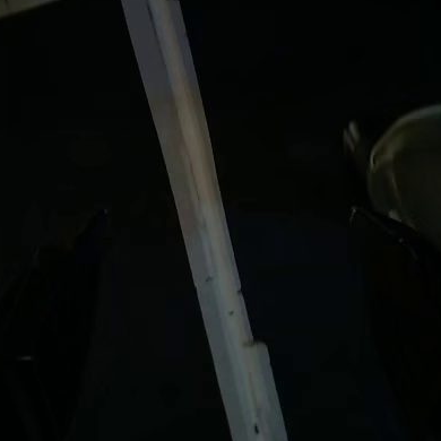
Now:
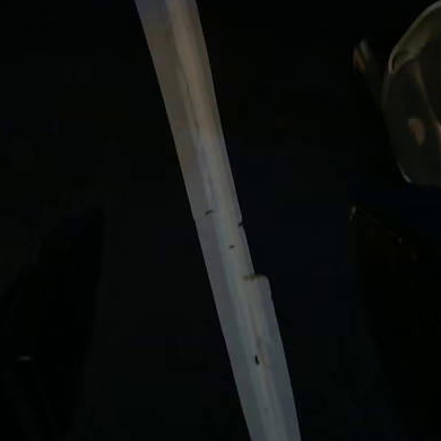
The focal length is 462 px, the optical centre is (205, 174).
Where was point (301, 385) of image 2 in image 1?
out of view
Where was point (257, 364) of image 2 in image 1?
[256, 433]
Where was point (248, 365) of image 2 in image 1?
[247, 434]
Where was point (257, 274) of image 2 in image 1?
[256, 340]
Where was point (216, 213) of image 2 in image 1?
[216, 280]
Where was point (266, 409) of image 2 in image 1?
out of view
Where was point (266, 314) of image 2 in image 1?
[264, 381]
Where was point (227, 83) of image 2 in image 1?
[227, 160]
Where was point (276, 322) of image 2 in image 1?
[274, 389]
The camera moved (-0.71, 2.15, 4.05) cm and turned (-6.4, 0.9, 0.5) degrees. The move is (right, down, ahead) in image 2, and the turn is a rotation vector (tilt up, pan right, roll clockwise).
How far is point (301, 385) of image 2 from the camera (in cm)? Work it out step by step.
Same point in image 1: out of view, so can't triangulate
Depth by eye ≈ 58.9 cm
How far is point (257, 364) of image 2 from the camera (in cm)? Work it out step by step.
Same point in image 1: (256, 433)
Lens distortion: small
Without the rotation = (256, 433) rotated by (6.4, -0.9, -0.5) degrees = (248, 368)
Disparity in x = 248 - 257 = -9 px, too small to triangulate
Depth by eye ≈ 58.6 cm
